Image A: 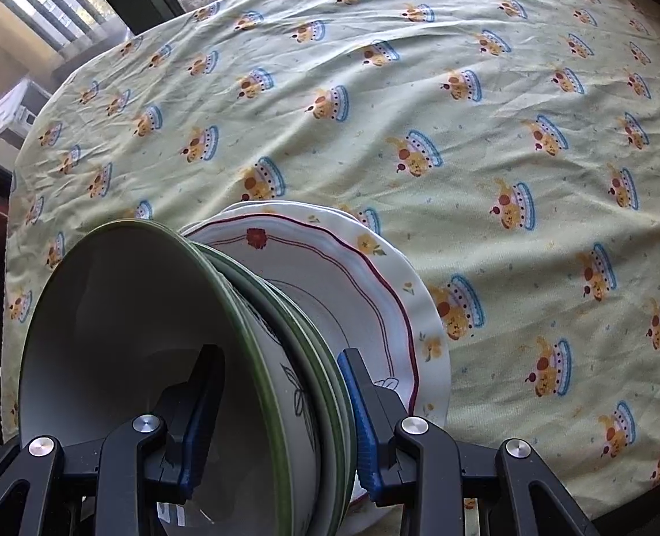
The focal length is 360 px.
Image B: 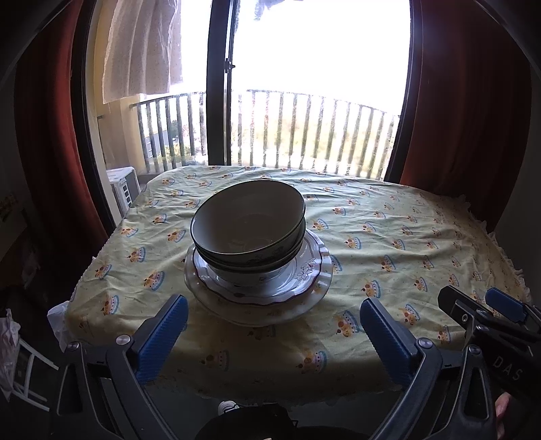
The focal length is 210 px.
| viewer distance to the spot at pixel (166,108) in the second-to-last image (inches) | 11.9 |
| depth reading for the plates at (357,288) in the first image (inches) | 7.0 |
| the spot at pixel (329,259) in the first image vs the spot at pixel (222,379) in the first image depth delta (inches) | 3.1 |
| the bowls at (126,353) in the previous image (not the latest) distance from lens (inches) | 4.8 |
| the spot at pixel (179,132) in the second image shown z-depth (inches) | 78.1 |
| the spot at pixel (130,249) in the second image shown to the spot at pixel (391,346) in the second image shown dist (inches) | 16.3 |
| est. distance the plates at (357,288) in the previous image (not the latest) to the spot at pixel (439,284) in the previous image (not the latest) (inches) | 2.7 |
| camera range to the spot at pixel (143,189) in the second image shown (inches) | 18.9 |
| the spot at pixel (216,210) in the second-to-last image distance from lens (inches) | 10.0 |
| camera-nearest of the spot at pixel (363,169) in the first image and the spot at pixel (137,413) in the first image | spot at pixel (137,413) in the first image |
